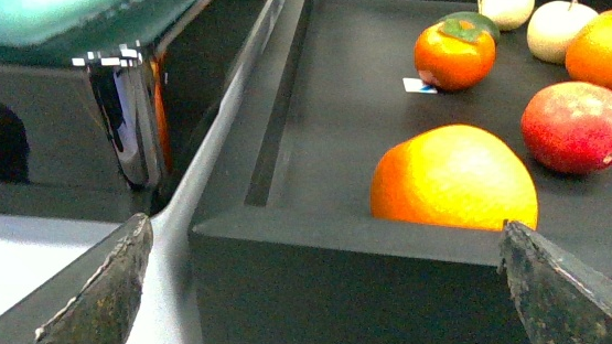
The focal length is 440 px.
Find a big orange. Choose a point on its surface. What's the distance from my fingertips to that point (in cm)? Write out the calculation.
Where the fingertips would meet: pixel (324, 231), depth ≈ 10.2 cm
Big orange: pixel (455, 180), depth ≈ 21.8 cm
Ahead = object depth - fingertip depth = 21.8 - 10.2 = 11.6 cm
Right of the fingertips ≈ 7.5 cm
Down from the fingertips ≈ -0.1 cm
Straight-line distance = √(ahead² + right² + down²) = √(11.6² + 7.5² + (-0.1)²) = 13.8 cm
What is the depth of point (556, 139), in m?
0.32
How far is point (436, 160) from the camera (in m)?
0.23
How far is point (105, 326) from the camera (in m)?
0.08
